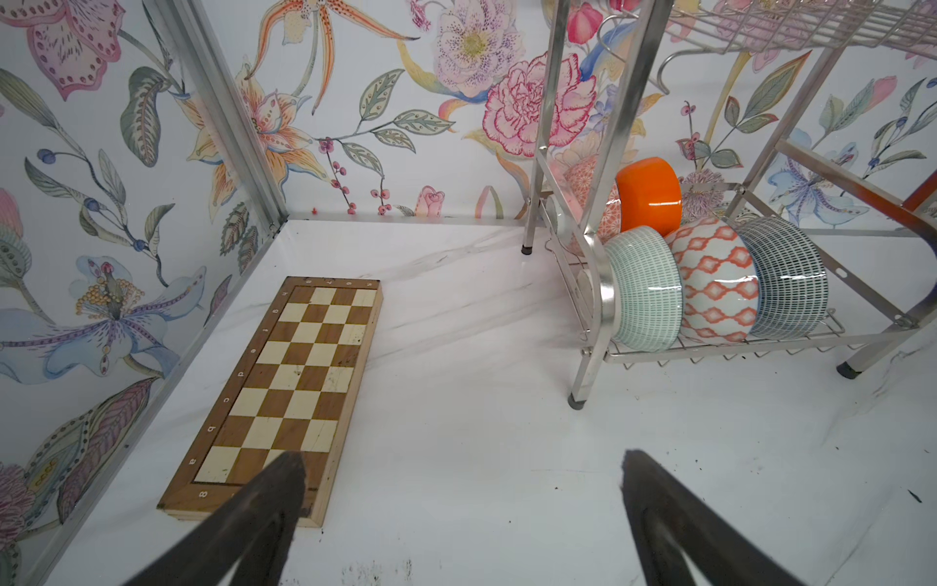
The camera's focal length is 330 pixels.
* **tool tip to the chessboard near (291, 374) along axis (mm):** 191
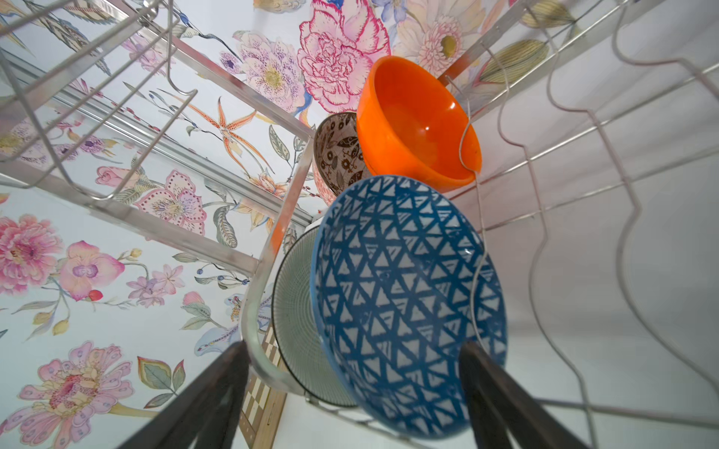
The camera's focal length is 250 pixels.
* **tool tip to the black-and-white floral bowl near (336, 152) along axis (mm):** 216
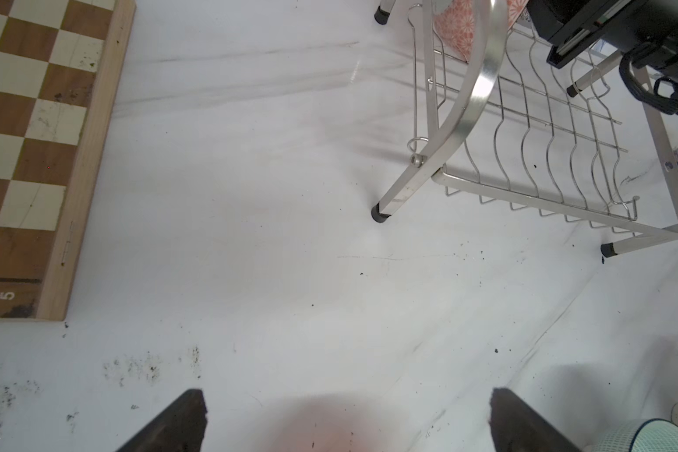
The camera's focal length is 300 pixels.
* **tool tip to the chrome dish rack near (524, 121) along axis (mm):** 338
